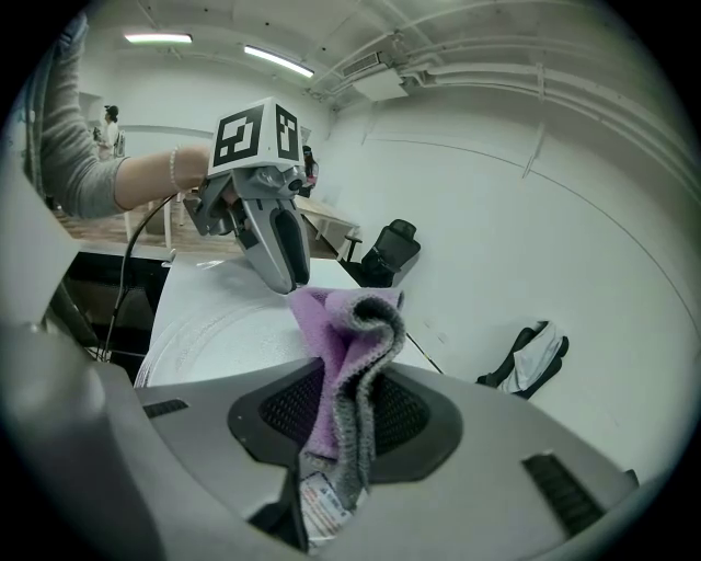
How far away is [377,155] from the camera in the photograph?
225.6cm

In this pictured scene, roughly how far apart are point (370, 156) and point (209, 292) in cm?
305.3

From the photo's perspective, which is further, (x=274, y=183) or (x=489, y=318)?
(x=489, y=318)

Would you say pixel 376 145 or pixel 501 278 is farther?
pixel 376 145

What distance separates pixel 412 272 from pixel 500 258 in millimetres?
916

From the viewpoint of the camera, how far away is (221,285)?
156 millimetres

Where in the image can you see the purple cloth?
(352, 328)

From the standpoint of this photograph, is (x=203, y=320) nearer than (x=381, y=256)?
Yes

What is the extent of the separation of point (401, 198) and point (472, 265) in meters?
1.194

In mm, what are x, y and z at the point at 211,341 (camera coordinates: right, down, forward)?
(-113, 51, 106)

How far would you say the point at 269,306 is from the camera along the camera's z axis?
0.538ft

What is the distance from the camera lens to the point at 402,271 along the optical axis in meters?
1.945

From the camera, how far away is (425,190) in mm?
1692

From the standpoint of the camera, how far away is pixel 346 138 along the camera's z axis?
114.47 inches

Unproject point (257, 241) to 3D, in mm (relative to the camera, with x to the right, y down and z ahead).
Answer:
(-88, -35, 143)

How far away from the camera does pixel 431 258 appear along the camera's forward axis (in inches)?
65.71

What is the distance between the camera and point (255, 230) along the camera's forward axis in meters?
0.139

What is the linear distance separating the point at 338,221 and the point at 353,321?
2282 millimetres
